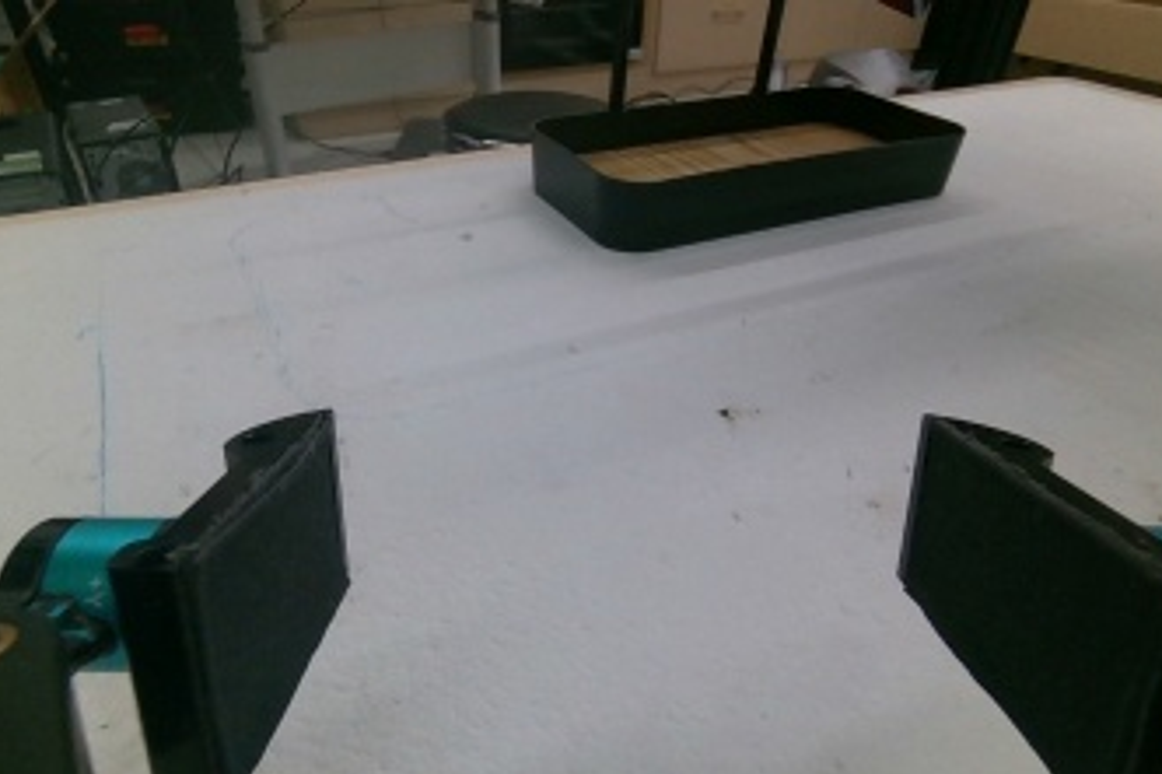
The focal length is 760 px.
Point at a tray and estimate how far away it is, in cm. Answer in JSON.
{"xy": [799, 166], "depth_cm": 33.2}
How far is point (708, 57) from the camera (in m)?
2.952
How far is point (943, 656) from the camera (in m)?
0.165
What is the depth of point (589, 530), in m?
0.194
